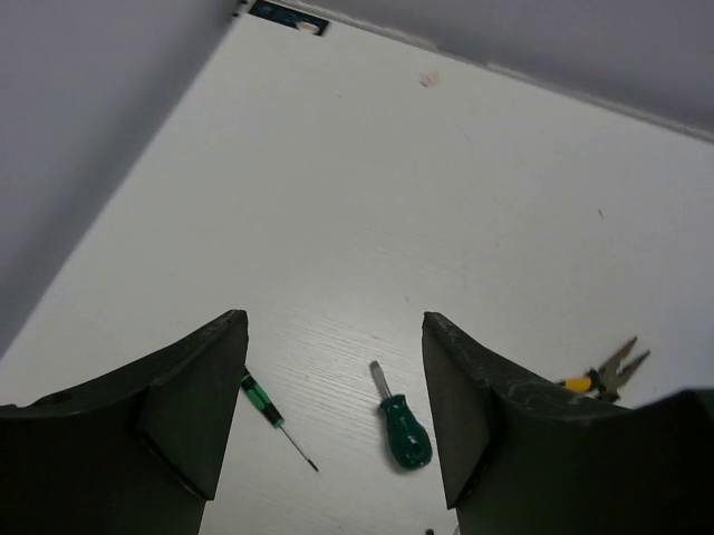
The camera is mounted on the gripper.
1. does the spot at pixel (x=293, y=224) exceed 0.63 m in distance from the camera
no
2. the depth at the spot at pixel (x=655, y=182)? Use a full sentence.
Seen from the camera, the spot at pixel (x=655, y=182) lies at a depth of 0.526 m.
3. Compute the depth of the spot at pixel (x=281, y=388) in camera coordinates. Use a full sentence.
Along the camera's viewing axis, the spot at pixel (x=281, y=388) is 0.391 m out.
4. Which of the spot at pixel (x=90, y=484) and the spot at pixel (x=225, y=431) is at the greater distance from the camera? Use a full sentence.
Measured from the camera, the farther of the spot at pixel (x=90, y=484) and the spot at pixel (x=225, y=431) is the spot at pixel (x=225, y=431).
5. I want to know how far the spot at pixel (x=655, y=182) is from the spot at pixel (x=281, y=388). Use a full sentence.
The segment joining the spot at pixel (x=655, y=182) and the spot at pixel (x=281, y=388) has a length of 0.501 m.
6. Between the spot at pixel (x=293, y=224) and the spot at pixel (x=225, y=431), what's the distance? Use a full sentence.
Between the spot at pixel (x=293, y=224) and the spot at pixel (x=225, y=431), the distance is 0.346 m.
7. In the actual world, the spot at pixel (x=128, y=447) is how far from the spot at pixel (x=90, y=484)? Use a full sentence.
The segment joining the spot at pixel (x=128, y=447) and the spot at pixel (x=90, y=484) has a length of 0.009 m.
